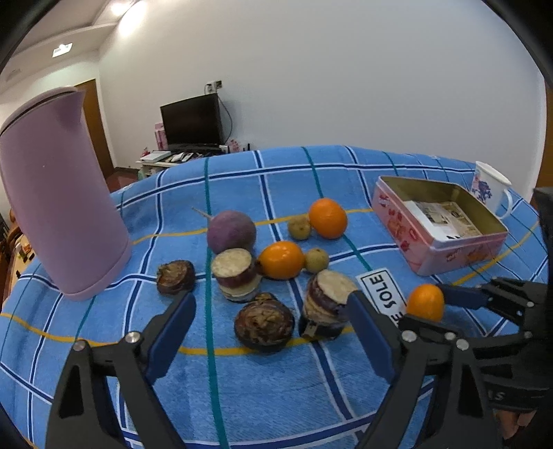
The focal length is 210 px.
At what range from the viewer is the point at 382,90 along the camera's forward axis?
89.8 centimetres

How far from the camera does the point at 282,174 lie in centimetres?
29.9

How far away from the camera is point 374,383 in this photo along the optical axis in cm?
11.0

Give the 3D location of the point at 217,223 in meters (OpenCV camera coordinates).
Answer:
(-0.050, -0.012, 0.196)

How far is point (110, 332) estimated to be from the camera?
14.0cm

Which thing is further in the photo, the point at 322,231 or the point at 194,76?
the point at 194,76

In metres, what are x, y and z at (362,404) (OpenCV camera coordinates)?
(0.062, 0.114, 0.099)

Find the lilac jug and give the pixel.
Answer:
(62, 207)

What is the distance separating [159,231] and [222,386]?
22.1 cm

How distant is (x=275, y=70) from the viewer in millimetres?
1136

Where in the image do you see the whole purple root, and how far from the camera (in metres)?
(232, 231), 0.192 metres

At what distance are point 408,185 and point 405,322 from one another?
245 millimetres

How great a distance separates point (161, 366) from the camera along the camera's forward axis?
6.4cm

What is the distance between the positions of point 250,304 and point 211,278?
2.52 inches

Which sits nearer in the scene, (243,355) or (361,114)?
(243,355)

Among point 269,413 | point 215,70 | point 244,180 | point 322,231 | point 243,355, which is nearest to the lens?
point 269,413

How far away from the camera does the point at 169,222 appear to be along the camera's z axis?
0.903ft

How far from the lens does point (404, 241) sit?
21.2cm

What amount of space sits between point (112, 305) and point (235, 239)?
0.154 metres
